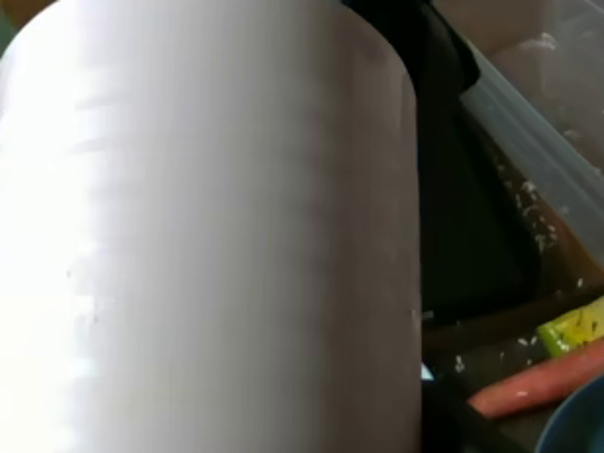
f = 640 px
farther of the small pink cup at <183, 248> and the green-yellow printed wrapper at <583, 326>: green-yellow printed wrapper
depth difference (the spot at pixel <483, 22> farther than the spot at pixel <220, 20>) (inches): 23.6
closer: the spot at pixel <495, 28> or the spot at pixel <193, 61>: spot at pixel <193, 61>
